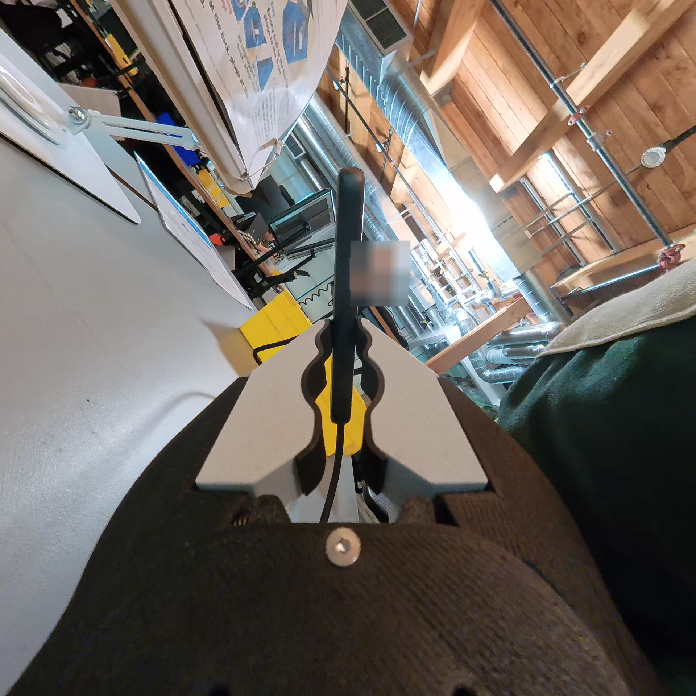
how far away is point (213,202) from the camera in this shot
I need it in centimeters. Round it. 244cm
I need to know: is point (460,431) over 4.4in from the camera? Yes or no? no
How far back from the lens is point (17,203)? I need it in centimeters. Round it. 18cm
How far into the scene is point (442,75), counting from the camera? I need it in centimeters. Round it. 290cm
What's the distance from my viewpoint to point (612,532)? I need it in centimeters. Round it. 19cm
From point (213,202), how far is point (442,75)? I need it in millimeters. 2577mm
